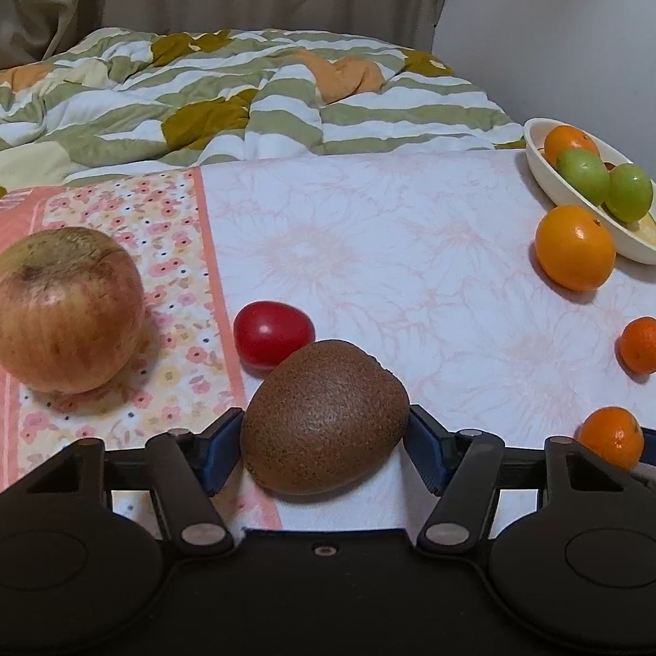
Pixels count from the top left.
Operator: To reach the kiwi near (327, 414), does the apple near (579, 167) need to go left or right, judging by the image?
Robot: left
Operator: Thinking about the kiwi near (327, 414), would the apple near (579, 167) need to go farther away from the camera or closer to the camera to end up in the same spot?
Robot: closer
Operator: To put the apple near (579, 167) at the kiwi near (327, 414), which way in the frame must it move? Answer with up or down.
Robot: down
